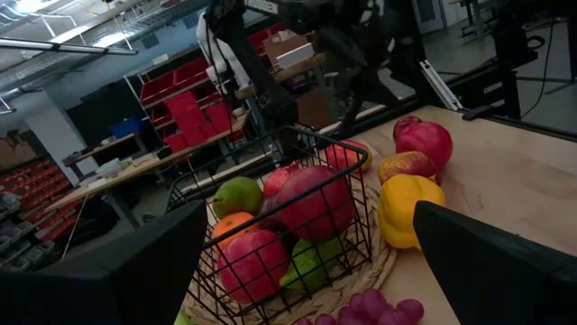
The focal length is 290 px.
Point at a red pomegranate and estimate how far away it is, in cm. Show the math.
Pixel: (259, 242)
Opposite edges: (222, 282), (285, 251)
Size in pixels = √((285 − 222)² + (282 − 251)²) = 70 px
Physical size ≈ 7.2 cm
Distance = focal length × physical size / size in pixels = 290 × 7.2 / 70 = 29.8 cm
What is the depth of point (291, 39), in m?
2.665
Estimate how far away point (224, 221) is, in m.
0.418
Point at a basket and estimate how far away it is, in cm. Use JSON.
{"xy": [355, 252], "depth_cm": 34.7}
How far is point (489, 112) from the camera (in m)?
0.561
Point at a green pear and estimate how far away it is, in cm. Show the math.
Pixel: (239, 193)
Opposite edges: (213, 199), (262, 193)
Size in pixels = √((262 − 213)² + (199 − 193)²) = 49 px
Physical size ≈ 7.5 cm
Distance = focal length × physical size / size in pixels = 290 × 7.5 / 49 = 44.4 cm
